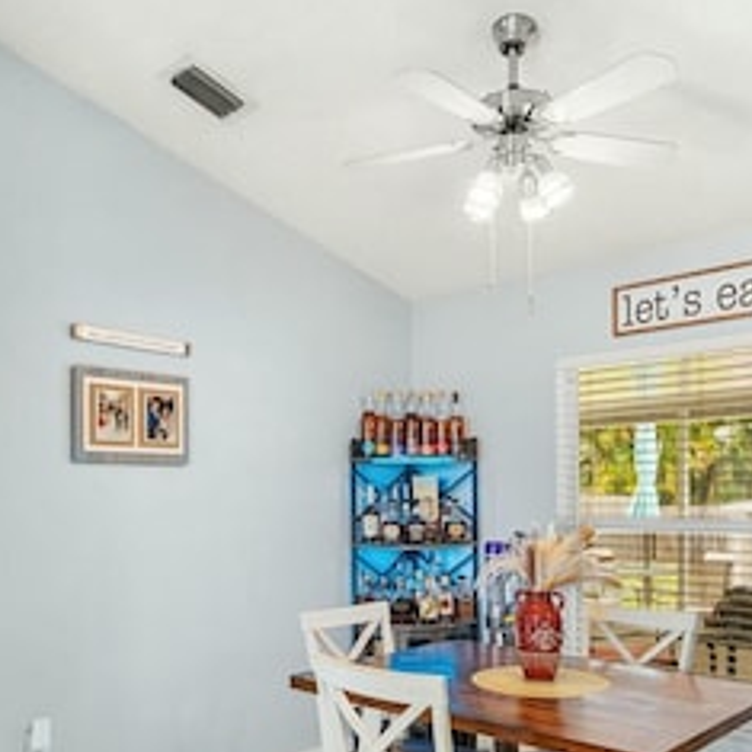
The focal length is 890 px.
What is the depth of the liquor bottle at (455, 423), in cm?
441.8
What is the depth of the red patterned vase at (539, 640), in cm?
274.4
